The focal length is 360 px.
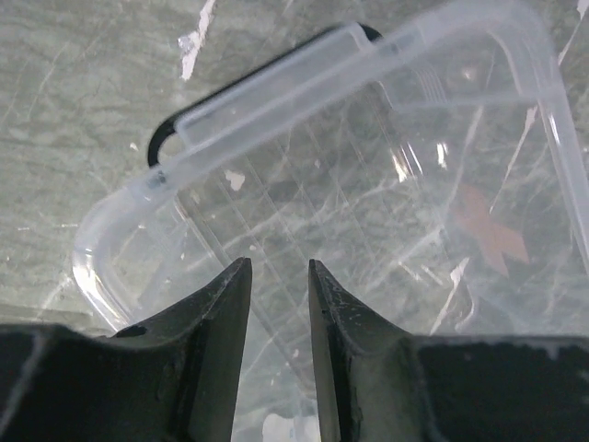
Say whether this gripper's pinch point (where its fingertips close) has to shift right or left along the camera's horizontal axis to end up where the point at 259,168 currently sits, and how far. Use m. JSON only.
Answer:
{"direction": "left", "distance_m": 0.023}

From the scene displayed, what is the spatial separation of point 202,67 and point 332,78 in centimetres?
7.8

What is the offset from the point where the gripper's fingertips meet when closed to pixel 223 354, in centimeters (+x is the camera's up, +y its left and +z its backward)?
(-1.3, 1.8, 6.3)

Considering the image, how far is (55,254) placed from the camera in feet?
0.735

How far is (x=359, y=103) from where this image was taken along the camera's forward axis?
0.227 metres

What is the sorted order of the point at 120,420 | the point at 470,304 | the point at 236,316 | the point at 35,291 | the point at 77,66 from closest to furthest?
the point at 120,420, the point at 236,316, the point at 77,66, the point at 35,291, the point at 470,304

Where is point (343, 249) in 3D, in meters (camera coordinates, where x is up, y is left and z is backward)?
(-0.018, -0.035, -0.251)

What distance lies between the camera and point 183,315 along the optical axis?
0.282 feet

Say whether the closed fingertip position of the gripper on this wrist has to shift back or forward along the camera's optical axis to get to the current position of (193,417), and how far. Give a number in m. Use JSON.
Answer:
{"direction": "back", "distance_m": 0.083}

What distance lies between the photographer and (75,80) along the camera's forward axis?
201mm

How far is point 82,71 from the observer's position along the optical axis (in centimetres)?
20.0

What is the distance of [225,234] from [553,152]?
0.784 ft

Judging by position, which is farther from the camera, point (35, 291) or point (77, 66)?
point (35, 291)

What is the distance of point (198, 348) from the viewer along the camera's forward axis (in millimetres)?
68

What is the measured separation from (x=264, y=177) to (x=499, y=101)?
16.5cm

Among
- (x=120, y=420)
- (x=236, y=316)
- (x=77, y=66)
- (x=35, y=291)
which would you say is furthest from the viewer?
(x=35, y=291)

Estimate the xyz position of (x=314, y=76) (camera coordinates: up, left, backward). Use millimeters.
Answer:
(89, -13, -219)

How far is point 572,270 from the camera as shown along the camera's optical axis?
285 mm

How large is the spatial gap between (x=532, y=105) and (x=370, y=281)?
0.164 meters

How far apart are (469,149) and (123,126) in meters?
0.224

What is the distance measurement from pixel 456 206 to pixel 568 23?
136 mm

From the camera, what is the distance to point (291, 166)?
23.1 cm

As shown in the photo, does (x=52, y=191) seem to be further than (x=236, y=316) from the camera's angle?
Yes

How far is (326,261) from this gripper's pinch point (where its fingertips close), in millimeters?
105

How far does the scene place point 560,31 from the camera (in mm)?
234

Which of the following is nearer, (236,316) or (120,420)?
(120,420)

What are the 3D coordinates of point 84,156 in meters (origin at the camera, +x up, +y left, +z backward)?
(0.040, 0.124, -0.212)
